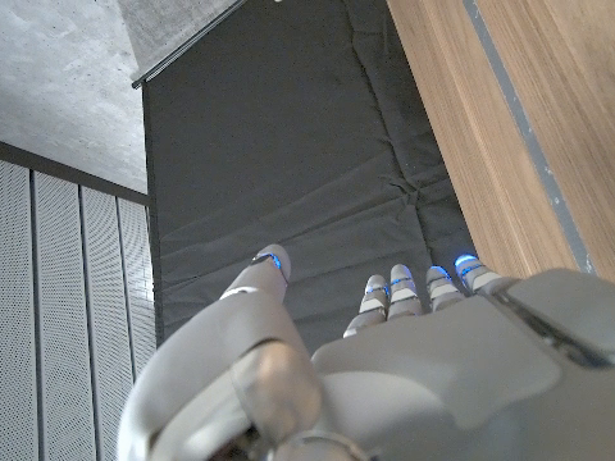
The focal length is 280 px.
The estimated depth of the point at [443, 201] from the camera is 57 centimeters.
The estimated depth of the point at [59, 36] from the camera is 99 centimeters.
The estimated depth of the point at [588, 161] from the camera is 17 centimeters.
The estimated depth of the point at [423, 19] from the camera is 41 centimeters.
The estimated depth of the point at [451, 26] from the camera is 32 centimeters.
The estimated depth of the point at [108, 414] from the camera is 135 centimeters.
